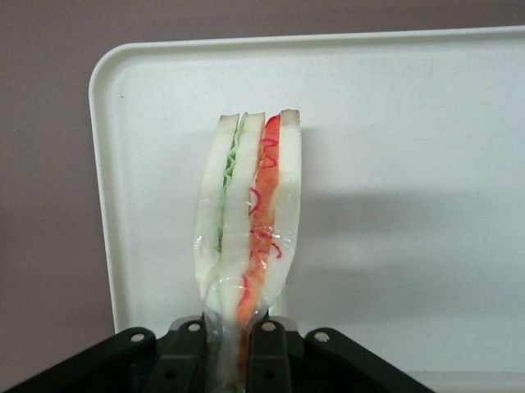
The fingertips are 7.8 centimeters off the tabletop.
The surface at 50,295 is 0.0 centimeters above the tabletop.
